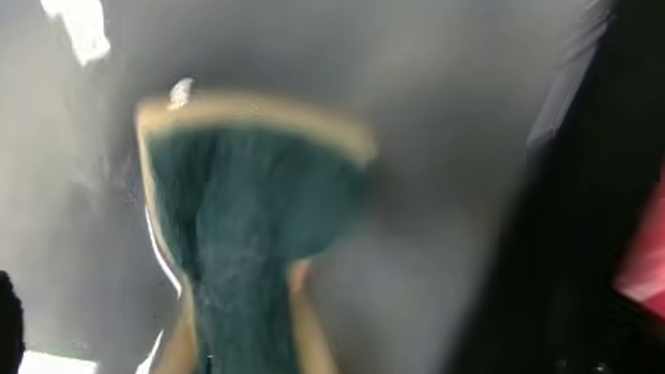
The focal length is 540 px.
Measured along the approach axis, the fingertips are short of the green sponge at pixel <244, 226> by 0.7 in.
